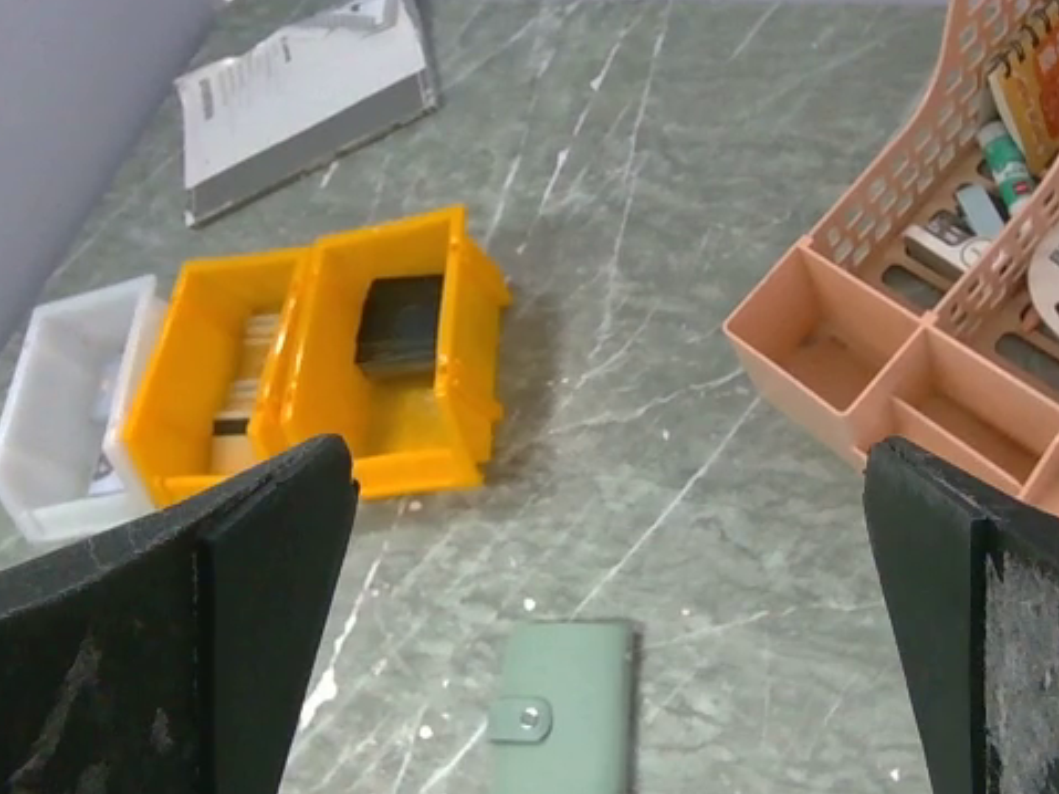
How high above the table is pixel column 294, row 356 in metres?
0.078 m.
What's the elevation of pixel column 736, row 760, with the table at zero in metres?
0.000 m.
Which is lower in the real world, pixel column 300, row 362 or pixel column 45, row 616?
Pixel column 300, row 362.
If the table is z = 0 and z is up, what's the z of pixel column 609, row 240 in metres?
0.000 m.
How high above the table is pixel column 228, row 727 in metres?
0.395 m.
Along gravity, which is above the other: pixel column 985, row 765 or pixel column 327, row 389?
Pixel column 985, row 765.
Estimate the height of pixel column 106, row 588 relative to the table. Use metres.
0.420 m.
